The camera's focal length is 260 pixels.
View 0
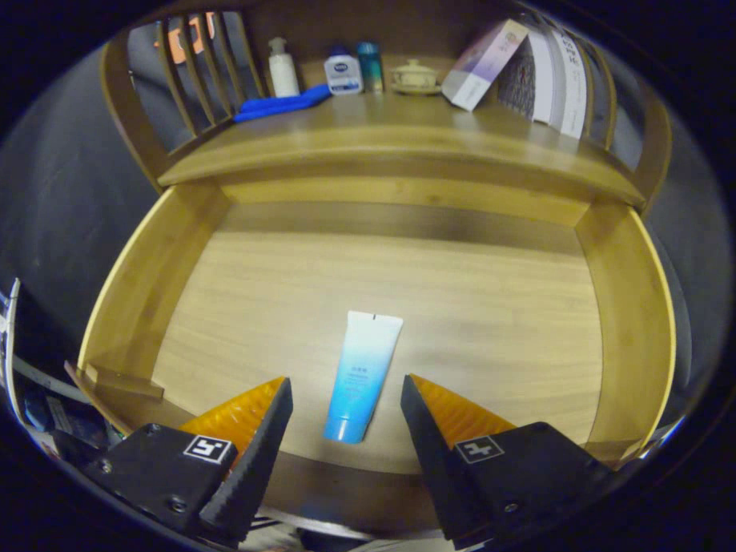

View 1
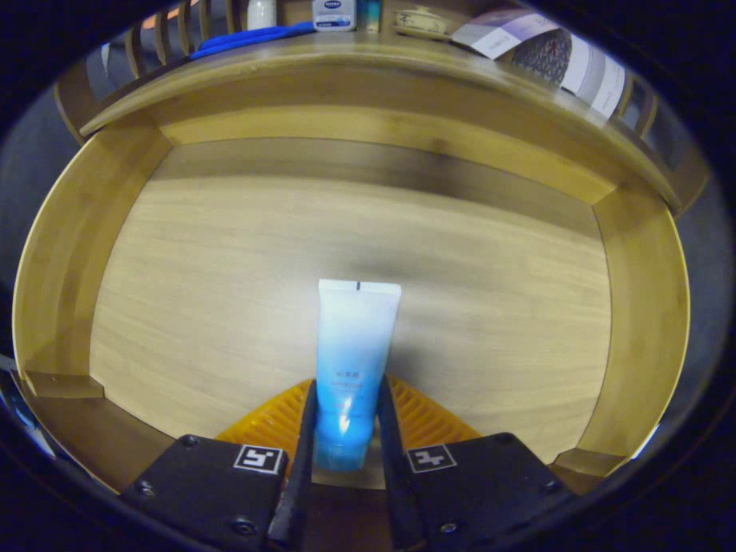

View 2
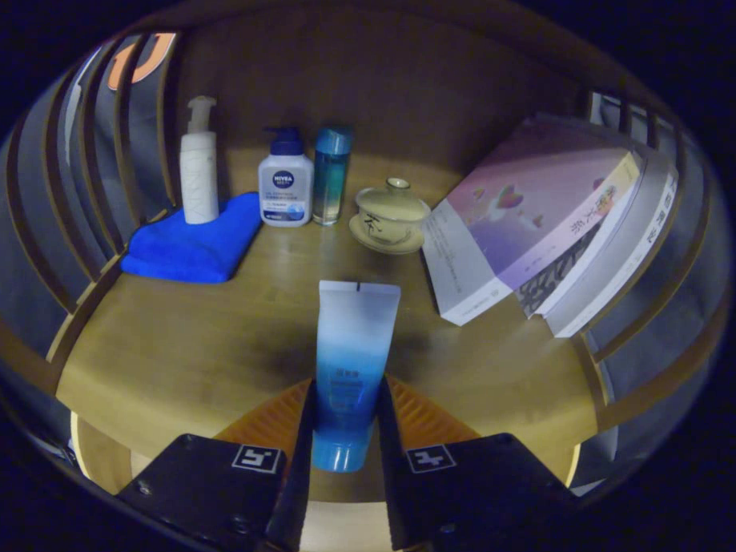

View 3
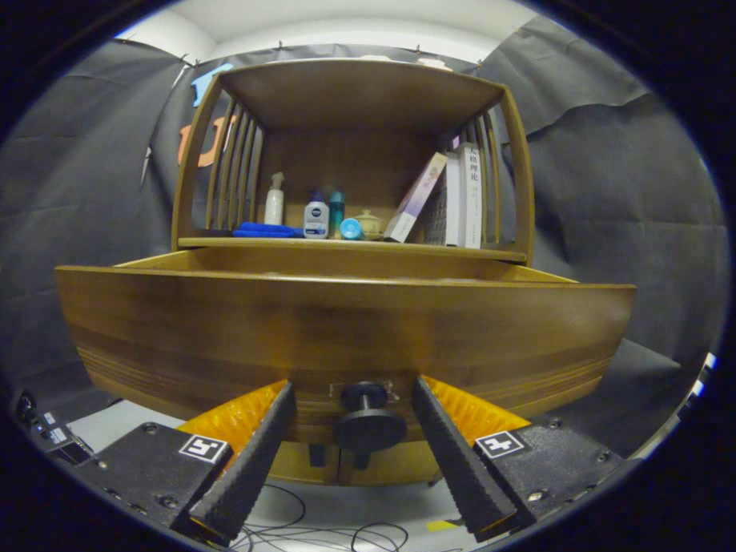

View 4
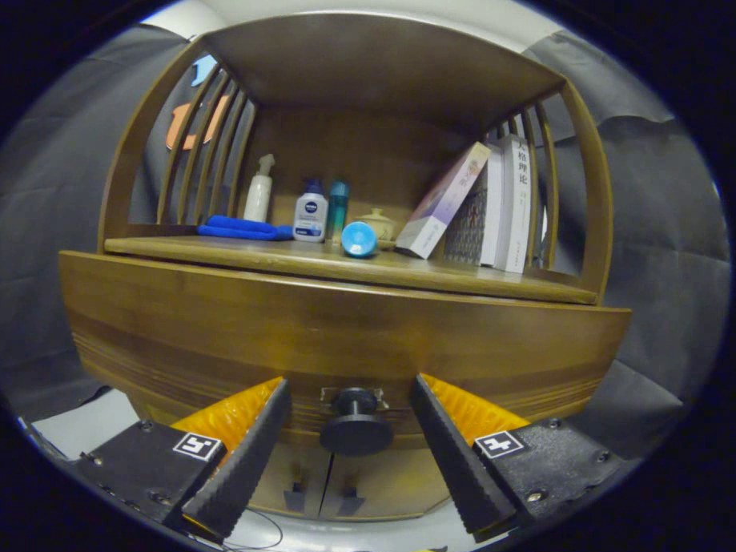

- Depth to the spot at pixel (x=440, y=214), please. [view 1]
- approximately 19.6 centimetres
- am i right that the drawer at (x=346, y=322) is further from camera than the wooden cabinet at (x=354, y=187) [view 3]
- no
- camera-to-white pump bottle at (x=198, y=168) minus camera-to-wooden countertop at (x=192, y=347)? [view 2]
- approximately 5.8 centimetres
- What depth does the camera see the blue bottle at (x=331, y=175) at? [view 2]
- approximately 27.1 centimetres
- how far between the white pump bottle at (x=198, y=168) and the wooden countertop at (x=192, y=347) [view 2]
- approximately 21.5 centimetres
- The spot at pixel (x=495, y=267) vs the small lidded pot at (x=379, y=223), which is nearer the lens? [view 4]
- the spot at pixel (x=495, y=267)
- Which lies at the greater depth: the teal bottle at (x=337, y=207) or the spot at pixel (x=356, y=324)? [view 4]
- the teal bottle at (x=337, y=207)
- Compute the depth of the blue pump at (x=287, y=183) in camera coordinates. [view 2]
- approximately 25.5 centimetres
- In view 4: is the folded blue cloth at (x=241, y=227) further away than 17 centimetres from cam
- yes
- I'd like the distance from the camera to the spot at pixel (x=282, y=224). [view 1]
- approximately 18.3 centimetres
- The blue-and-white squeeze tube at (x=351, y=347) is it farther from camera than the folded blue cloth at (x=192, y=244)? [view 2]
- no
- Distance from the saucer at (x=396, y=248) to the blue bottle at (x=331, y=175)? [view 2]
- approximately 11.9 centimetres
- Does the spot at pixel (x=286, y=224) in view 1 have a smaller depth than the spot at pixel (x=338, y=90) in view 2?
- yes
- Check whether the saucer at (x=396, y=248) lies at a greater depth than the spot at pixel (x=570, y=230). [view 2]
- yes
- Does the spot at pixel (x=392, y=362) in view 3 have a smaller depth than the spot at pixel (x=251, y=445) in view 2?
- no
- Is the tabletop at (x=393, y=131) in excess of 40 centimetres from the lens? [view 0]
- no
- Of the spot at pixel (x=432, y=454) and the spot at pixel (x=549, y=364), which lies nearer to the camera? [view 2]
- the spot at pixel (x=432, y=454)
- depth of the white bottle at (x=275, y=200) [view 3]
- approximately 59.5 centimetres
